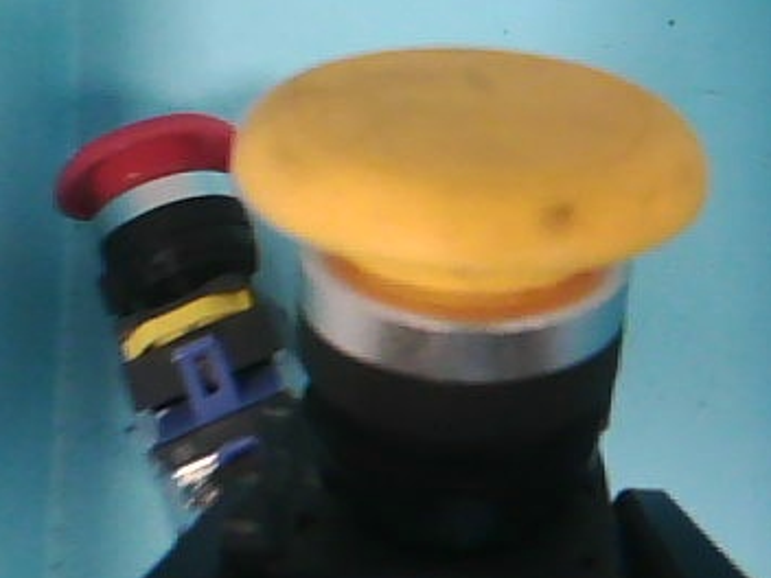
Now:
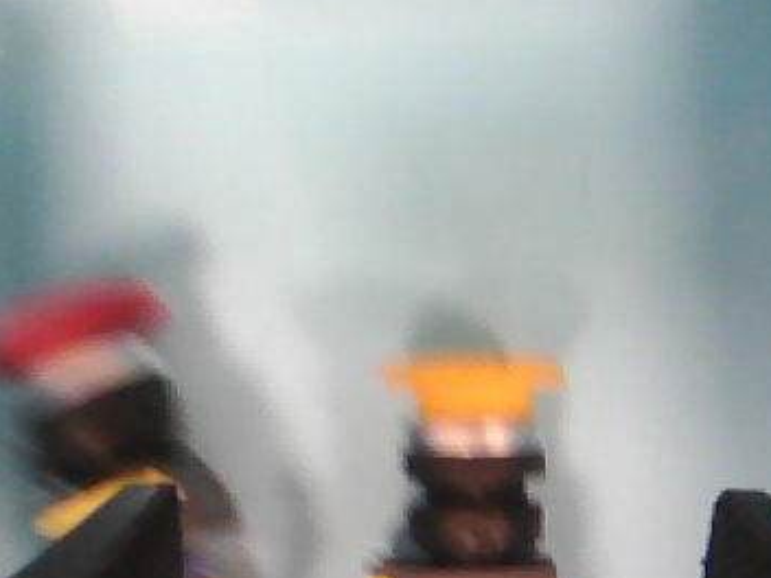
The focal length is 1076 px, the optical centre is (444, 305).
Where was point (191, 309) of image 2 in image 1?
hidden
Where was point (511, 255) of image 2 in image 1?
hidden
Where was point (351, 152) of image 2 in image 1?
[433, 8]
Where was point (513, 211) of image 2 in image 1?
[598, 64]
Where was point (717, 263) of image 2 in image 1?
out of view
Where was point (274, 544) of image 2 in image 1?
hidden
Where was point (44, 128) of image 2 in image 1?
out of view
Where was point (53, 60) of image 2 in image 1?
out of view
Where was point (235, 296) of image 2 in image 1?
hidden
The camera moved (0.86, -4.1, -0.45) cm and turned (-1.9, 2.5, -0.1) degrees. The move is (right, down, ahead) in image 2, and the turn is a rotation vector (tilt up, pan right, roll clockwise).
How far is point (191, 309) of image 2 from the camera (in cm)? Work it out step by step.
In image 1: hidden, so can't triangulate
Depth ~ 24.7 cm
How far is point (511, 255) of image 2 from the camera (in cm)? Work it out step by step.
In image 1: hidden, so can't triangulate
Depth ~ 24.7 cm
